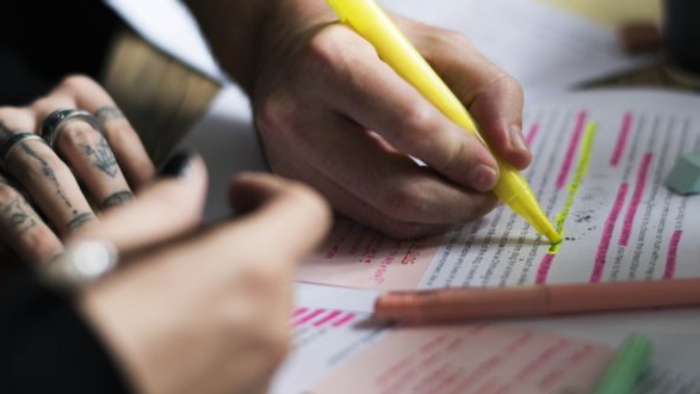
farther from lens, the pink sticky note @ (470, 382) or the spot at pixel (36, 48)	The spot at pixel (36, 48).
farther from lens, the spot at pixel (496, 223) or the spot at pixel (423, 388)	The spot at pixel (496, 223).
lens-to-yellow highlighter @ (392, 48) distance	53.6 centimetres.
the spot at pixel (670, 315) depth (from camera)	48.9 centimetres.
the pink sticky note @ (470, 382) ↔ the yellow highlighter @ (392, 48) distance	13.1 centimetres.
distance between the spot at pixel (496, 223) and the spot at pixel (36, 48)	32.2 centimetres.
